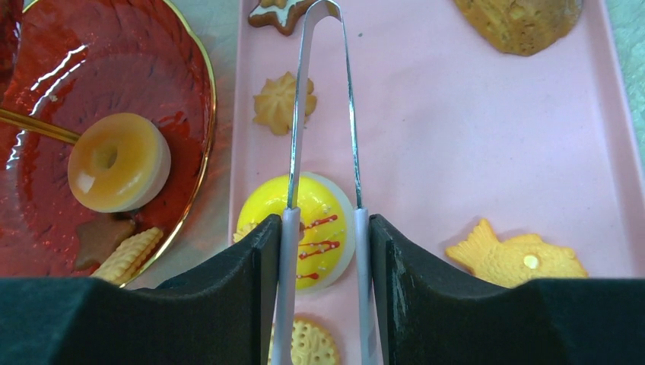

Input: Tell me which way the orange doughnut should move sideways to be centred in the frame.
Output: right
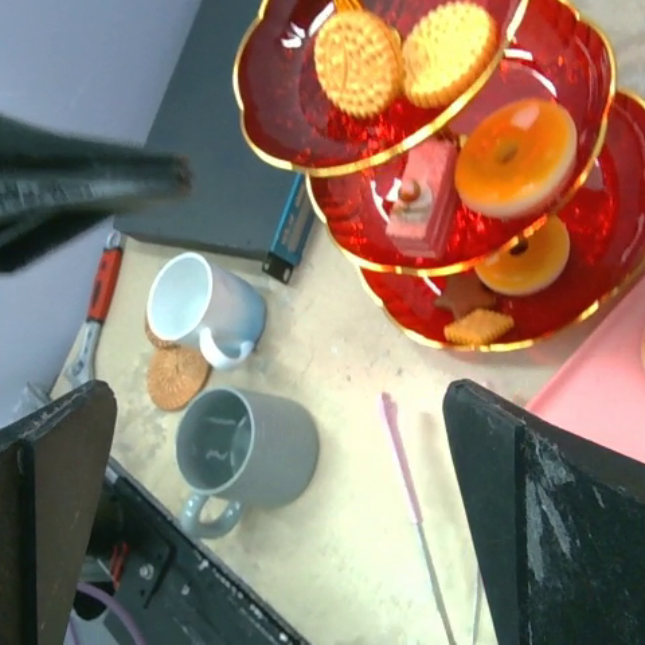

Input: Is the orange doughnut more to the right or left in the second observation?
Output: right
